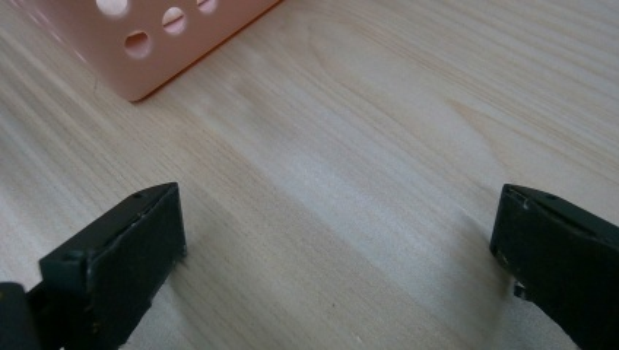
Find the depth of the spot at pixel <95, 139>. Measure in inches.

about 5 in

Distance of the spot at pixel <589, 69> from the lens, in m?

about 0.14 m

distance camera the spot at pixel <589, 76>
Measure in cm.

about 14 cm

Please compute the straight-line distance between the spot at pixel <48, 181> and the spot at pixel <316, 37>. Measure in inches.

about 5 in

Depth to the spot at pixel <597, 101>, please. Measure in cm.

about 13 cm

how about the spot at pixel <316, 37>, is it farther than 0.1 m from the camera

yes

